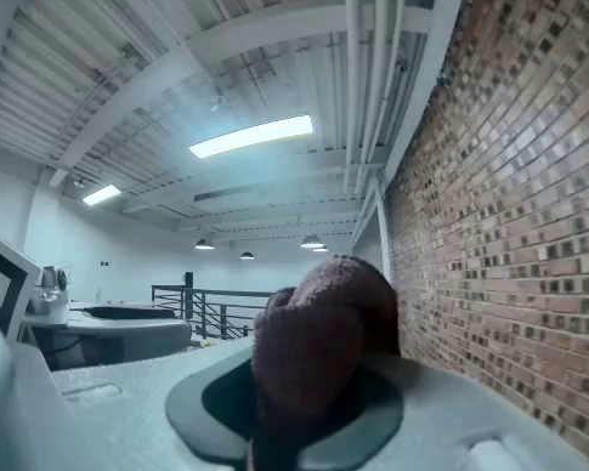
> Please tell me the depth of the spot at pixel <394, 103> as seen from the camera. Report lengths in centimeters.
around 156.1 cm
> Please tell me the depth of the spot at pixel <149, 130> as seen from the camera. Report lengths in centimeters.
around 183.5 cm
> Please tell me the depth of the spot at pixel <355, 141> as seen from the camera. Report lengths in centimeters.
around 222.8 cm
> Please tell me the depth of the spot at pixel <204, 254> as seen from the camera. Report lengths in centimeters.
around 544.4 cm
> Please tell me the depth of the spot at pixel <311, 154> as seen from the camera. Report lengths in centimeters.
around 256.4 cm
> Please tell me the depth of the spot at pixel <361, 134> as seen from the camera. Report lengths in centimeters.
around 212.4 cm
